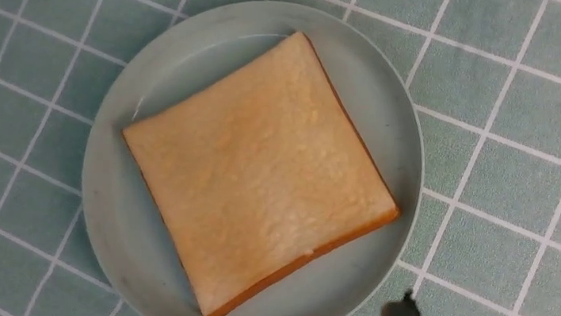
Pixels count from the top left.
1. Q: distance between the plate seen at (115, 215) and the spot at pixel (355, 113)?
Best guess: 15.3 cm.
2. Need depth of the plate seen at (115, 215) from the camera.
I'd say 42.7 cm.
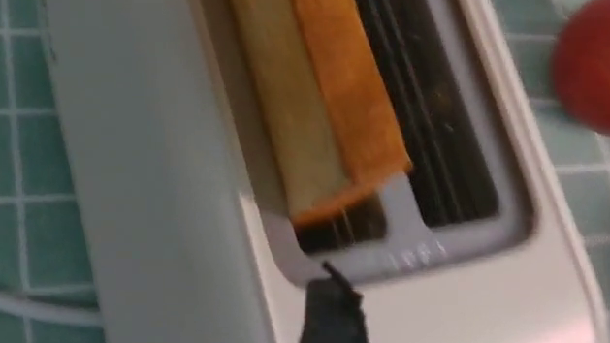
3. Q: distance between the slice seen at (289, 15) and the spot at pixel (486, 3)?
Best guess: 10.4 cm.
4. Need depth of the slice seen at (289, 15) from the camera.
I'd say 22.3 cm.
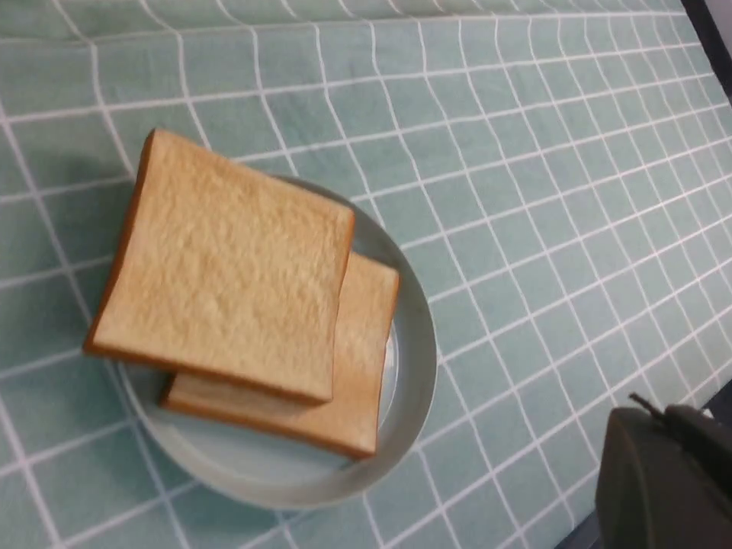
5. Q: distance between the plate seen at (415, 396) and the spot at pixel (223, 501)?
Best guess: 12.3 cm.
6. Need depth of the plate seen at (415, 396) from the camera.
I'd say 40.3 cm.
